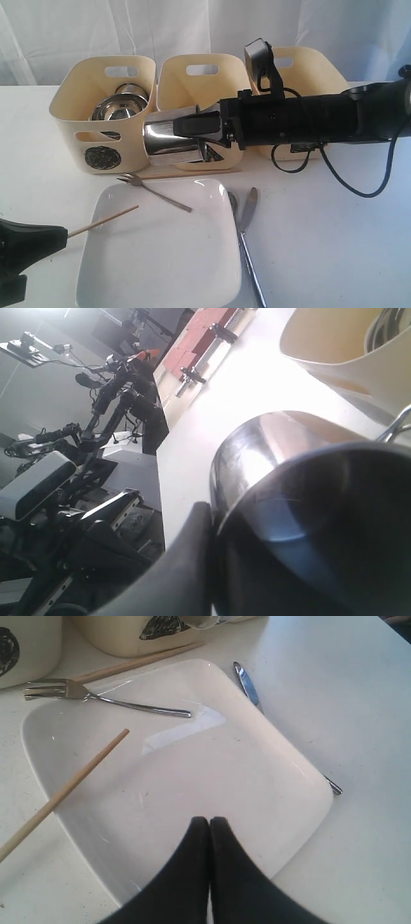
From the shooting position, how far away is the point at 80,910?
0.216 metres

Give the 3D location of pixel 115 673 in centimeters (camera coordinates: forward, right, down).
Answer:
(35.2, -9.9, -9.1)

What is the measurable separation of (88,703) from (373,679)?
0.447 meters

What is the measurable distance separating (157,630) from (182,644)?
0.060 m

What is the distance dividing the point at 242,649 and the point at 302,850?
0.297m

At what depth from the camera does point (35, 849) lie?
0.753 feet

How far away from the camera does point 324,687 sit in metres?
0.463

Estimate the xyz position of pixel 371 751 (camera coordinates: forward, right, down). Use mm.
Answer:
(408, 212, -6)

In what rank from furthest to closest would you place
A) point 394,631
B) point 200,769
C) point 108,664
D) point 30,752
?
1. point 394,631
2. point 108,664
3. point 200,769
4. point 30,752

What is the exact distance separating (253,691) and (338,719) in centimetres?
12.4

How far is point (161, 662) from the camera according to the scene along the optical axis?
388 millimetres

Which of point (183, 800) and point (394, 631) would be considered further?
point (394, 631)

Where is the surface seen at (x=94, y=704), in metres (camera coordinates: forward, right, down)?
(0.318, -0.111, -0.051)

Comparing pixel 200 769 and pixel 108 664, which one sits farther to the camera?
pixel 108 664

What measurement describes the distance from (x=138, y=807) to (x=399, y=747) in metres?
0.360

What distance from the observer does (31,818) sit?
237 mm

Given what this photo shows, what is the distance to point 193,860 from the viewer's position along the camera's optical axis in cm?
8.5

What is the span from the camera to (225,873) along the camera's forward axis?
7.9 centimetres

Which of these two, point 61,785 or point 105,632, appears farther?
point 105,632

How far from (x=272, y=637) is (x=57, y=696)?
34.6 cm

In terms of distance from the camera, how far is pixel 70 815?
0.820 ft

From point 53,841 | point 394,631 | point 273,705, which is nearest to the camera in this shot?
point 53,841

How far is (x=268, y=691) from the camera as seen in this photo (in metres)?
0.419
